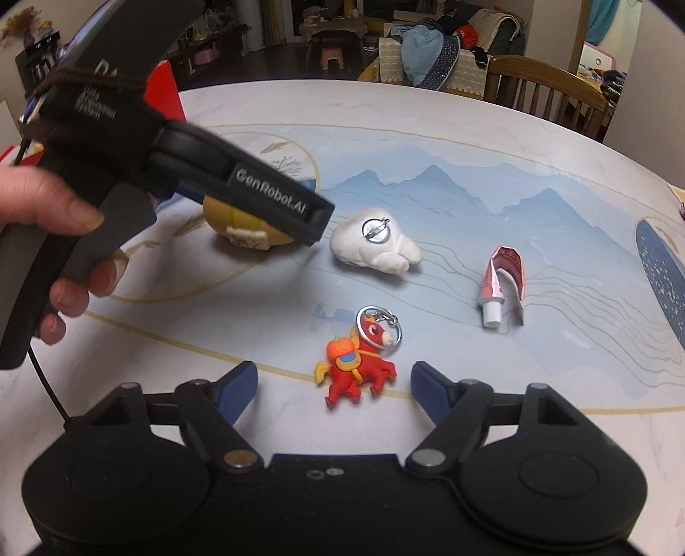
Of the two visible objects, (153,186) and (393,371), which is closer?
(153,186)

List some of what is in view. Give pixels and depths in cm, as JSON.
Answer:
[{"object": "red horse keychain", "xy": [360, 367], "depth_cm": 16.1}]

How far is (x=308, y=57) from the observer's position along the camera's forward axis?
2637 millimetres

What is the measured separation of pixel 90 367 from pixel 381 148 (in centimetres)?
33.2

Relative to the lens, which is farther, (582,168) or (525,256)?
(582,168)

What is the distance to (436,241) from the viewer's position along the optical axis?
0.756 ft

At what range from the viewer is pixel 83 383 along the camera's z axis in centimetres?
16.7

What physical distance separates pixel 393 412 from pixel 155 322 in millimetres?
166

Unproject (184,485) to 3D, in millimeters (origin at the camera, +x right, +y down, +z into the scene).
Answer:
(-27, 35, 45)

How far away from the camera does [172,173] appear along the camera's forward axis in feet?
0.323

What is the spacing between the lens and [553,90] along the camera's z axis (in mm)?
681

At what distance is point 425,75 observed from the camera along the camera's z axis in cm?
133.7

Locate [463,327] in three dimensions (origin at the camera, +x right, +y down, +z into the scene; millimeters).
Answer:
(80, 22, 188)

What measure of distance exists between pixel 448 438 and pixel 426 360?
4.60 inches

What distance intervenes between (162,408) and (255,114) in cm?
41.0

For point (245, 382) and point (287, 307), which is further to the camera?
point (287, 307)

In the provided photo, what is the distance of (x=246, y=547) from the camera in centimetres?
3.5

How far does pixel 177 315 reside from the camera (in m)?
0.199
